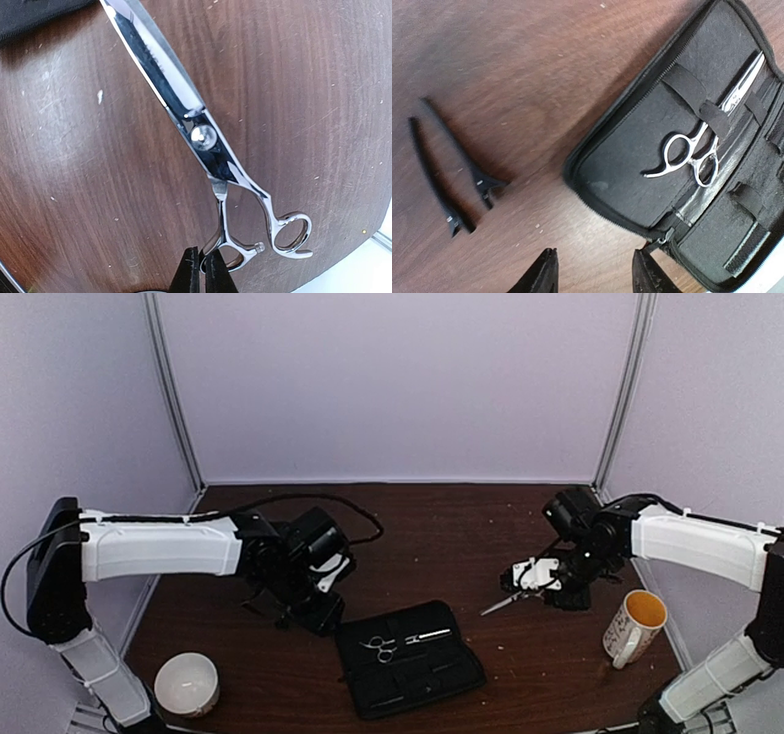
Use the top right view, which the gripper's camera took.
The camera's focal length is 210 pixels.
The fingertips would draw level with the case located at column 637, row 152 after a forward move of 2.6 inches.
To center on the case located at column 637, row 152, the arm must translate right.
